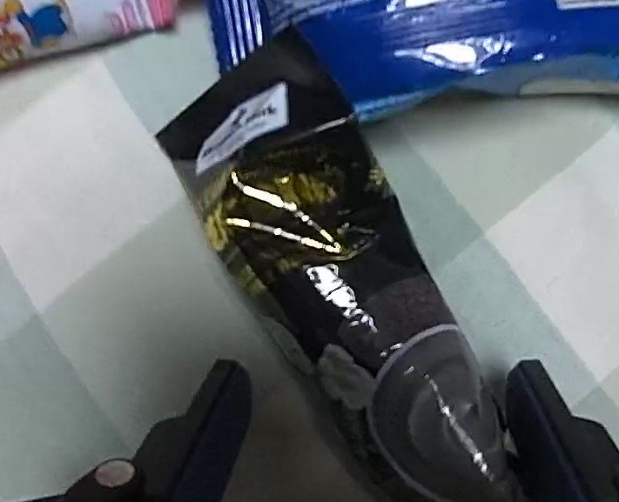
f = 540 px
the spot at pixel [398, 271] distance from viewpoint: 3.9 in
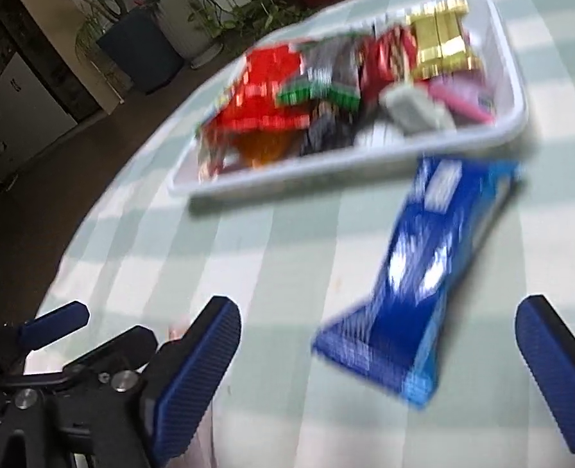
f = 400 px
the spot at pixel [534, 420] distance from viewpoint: 4.8 in
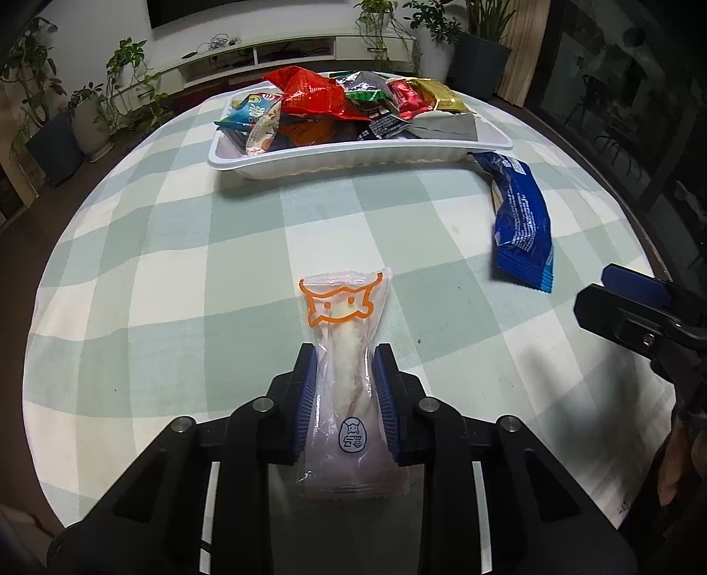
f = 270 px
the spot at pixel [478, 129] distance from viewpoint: 9.4 in
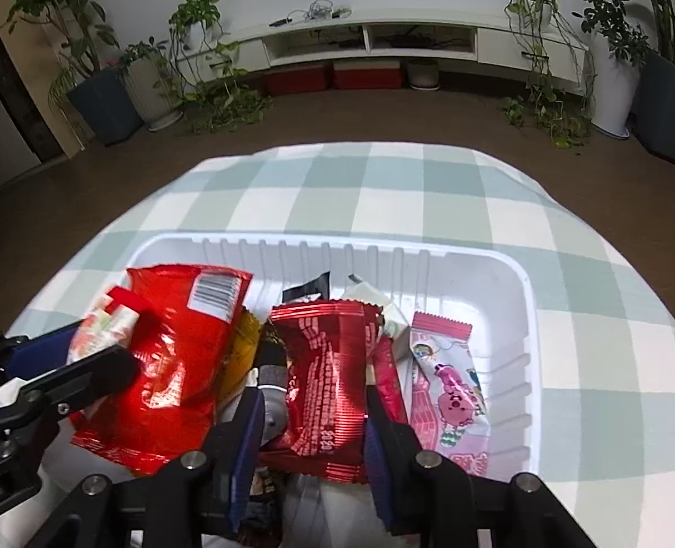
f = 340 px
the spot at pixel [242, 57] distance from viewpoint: 55.7 in
